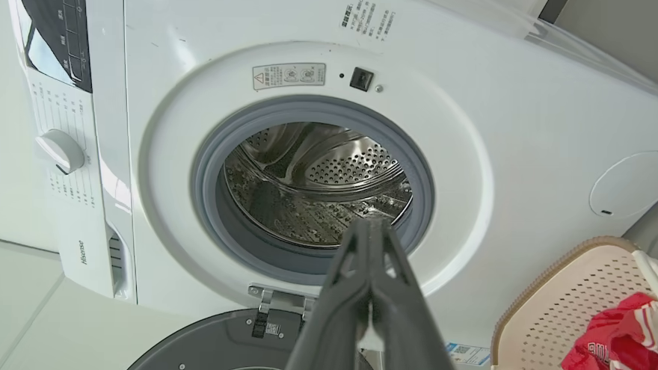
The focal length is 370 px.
i need the depth for pixel (x=524, y=350)
55.7 cm.
Tell me the distance between the camera and pixel (x=567, y=96).
39.8 cm.
Can you see whether pixel (x=584, y=276) or pixel (x=37, y=224) is farther from the camera?
Pixel (x=37, y=224).
If you measured from the camera, would pixel (x=476, y=150) or pixel (x=594, y=1) be closer?
Pixel (x=476, y=150).
